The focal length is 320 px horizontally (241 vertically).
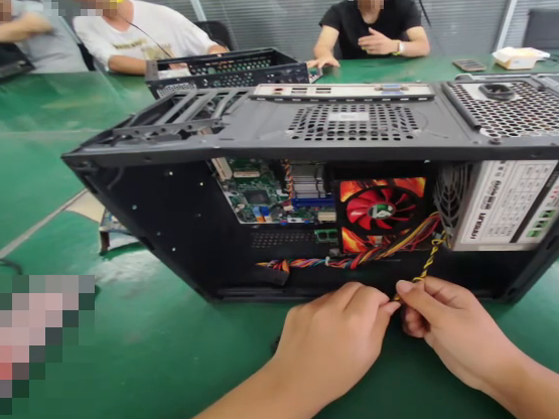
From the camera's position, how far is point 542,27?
1221 mm

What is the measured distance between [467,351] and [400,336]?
81 mm

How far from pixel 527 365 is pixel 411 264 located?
7.22 inches

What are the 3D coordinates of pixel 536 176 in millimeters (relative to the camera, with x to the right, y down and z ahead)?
(164, -28, 172)

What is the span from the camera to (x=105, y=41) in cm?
153.2

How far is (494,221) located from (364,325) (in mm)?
149

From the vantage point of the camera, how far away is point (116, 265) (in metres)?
0.499

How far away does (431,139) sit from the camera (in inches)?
6.89

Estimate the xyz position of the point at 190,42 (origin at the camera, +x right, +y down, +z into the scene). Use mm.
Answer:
(-388, -1013, 1504)

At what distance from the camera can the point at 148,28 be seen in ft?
4.739

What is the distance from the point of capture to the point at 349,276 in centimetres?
39.4

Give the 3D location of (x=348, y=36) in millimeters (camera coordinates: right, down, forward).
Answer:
(315, -1044, 1349)

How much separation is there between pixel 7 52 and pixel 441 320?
2256 mm

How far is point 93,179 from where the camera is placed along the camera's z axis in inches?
9.57

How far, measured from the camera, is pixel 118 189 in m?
0.274

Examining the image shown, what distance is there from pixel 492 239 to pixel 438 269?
0.177 m

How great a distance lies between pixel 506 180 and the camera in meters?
0.179

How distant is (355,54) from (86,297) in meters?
1.578

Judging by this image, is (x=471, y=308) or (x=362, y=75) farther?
(x=362, y=75)
